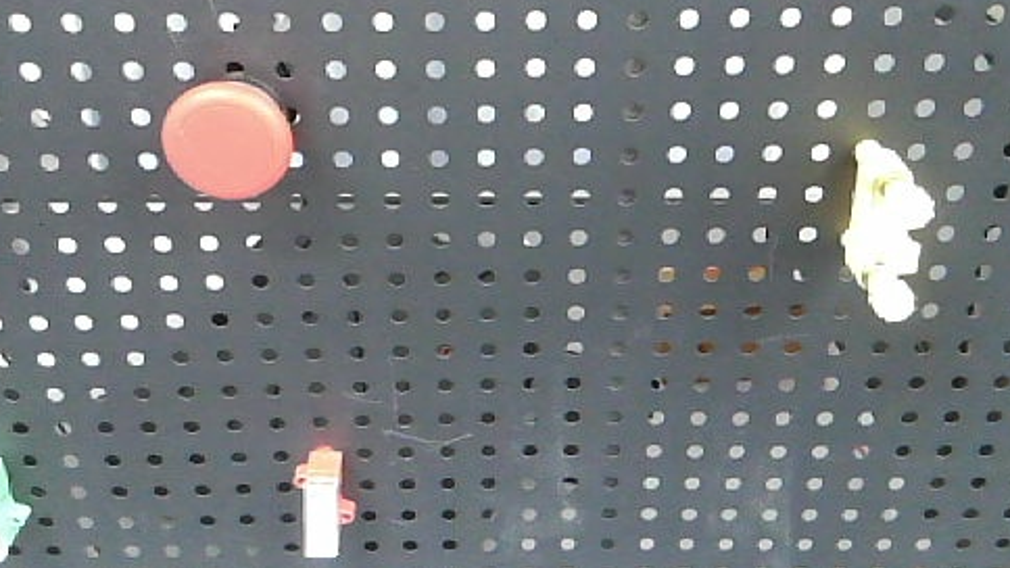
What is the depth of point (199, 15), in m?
0.315
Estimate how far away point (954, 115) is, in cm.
33.8
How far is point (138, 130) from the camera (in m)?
0.332
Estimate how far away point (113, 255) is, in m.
0.353
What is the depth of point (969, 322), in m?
0.372
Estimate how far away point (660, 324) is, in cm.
36.9
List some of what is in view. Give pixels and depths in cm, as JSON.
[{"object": "yellow-white contact block", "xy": [890, 205], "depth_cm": 30.9}, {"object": "red-white contact block", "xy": [326, 508], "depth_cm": 38.3}, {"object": "black perforated pegboard panel", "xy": [334, 180], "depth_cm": 34.2}]
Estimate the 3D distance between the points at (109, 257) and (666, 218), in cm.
19.2
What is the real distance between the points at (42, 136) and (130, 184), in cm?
3.1
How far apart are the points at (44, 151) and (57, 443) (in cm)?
12.4
